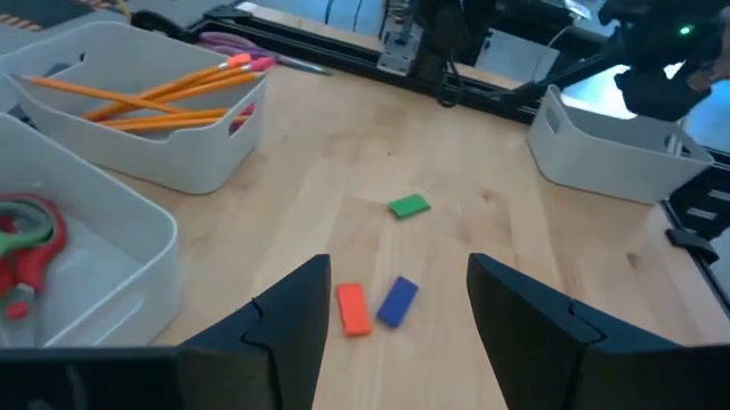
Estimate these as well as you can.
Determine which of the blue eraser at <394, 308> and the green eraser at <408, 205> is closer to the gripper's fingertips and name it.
the blue eraser
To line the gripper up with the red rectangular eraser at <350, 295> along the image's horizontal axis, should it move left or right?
left
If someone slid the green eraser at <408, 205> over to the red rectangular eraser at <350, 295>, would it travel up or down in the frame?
down
